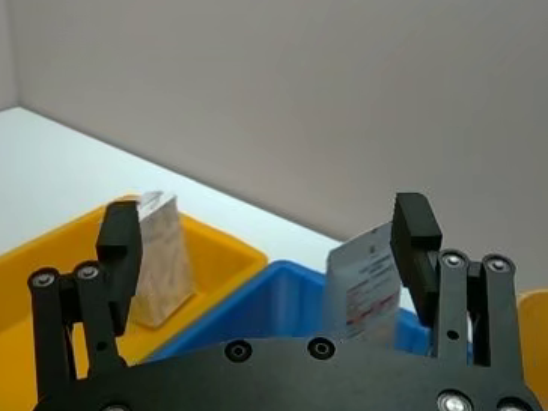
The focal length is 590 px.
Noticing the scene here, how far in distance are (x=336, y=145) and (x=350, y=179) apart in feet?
0.127

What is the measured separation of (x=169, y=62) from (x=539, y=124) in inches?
16.23

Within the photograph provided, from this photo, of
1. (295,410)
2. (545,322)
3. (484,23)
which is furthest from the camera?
(484,23)

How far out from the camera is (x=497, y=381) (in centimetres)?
11.4

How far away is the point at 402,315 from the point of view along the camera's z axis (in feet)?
1.366

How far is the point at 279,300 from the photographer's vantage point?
49.2 cm

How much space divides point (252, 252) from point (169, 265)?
0.070m

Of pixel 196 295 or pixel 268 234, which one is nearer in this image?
pixel 196 295

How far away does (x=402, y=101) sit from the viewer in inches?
21.02

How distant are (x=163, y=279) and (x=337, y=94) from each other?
0.792 ft

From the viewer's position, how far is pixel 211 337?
16.74 inches

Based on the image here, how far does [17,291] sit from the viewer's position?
49.0 cm

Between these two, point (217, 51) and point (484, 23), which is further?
point (217, 51)

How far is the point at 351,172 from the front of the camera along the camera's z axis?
603mm

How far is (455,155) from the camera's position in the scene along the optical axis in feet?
1.733

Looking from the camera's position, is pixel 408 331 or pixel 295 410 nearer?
pixel 295 410

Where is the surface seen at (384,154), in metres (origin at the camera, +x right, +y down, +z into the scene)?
(0.105, -0.050, 0.570)

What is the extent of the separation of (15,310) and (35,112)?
1.670 feet

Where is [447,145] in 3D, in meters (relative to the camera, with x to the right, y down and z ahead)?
(0.153, -0.054, 0.527)

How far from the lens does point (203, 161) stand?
0.728 metres

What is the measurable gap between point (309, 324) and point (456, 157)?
0.643 feet

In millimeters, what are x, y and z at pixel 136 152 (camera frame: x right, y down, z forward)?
(-188, -73, 797)

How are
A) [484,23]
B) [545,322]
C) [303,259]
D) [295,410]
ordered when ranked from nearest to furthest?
1. [295,410]
2. [545,322]
3. [484,23]
4. [303,259]
